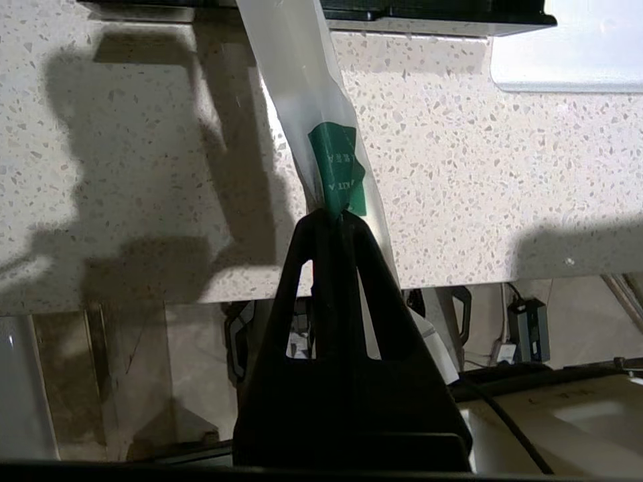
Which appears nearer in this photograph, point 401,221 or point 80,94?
point 80,94

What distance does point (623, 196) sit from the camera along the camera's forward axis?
0.319 meters

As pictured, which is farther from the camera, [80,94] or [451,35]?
[451,35]

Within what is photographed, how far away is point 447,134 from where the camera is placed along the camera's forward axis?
0.906ft

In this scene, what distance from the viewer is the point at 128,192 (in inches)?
9.52

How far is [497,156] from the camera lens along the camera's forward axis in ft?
0.946

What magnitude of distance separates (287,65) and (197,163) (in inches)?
5.33

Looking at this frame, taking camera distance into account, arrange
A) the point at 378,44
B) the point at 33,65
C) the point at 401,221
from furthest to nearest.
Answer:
the point at 401,221
the point at 378,44
the point at 33,65

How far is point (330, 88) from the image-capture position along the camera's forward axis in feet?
0.420

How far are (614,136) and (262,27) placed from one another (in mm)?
277

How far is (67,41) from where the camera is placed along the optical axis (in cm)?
21.5

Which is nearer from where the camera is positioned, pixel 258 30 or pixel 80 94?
pixel 258 30

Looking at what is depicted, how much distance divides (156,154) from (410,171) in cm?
15.4

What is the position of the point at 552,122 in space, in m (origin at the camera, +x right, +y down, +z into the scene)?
(0.149, -0.077, 0.290)

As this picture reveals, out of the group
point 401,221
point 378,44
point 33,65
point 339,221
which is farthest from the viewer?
point 401,221

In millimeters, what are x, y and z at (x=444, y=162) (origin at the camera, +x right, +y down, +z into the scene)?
(77, -50, 281)

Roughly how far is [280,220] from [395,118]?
3.66 inches

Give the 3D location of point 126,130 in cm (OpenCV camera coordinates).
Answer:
(-10.8, -6.1, 23.3)

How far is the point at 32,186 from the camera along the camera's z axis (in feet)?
0.751

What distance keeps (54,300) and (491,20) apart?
0.280 metres

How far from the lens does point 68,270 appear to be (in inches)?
9.69

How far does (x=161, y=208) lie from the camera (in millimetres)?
248

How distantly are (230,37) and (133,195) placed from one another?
0.103 metres
